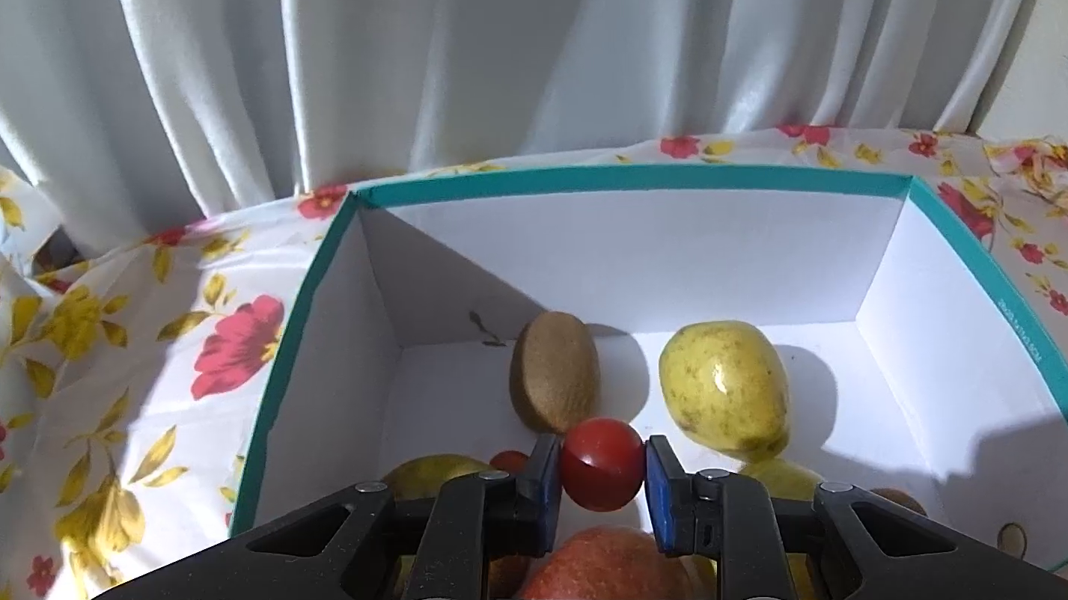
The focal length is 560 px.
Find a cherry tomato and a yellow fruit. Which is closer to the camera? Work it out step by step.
Cherry tomato: pixel (602, 474), depth ≈ 13.5 cm
Yellow fruit: pixel (723, 388), depth ≈ 22.7 cm
Comparison: 13.5 < 22.7
Answer: cherry tomato
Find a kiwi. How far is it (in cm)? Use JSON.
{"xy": [554, 369], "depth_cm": 25.6}
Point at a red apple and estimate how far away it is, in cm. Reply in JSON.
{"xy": [608, 563], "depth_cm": 16.2}
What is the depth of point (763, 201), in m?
0.260
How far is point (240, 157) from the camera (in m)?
0.347
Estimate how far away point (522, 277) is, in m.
0.282
